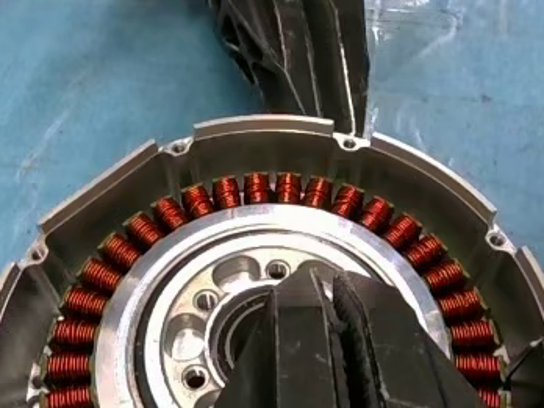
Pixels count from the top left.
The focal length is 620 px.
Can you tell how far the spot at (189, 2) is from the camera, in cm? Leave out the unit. 23.5
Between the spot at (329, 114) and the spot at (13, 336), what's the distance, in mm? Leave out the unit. 81
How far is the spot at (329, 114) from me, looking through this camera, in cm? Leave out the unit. 14.1
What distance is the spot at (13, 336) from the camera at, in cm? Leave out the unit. 10.6
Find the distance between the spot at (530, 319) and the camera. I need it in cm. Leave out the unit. 10.8
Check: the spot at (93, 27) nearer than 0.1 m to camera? No
